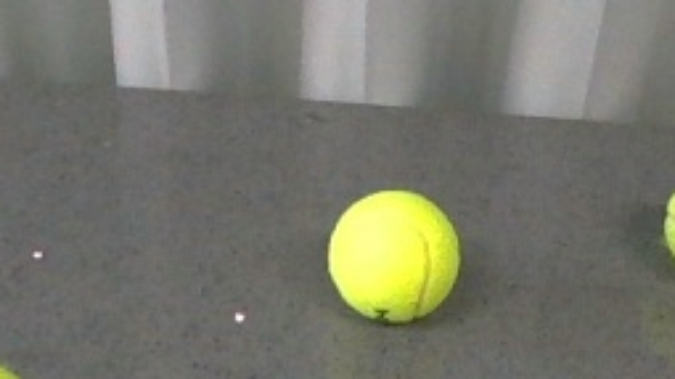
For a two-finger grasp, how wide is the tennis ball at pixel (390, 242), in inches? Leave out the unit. 2.6
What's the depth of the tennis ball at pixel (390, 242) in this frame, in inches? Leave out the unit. 20.6
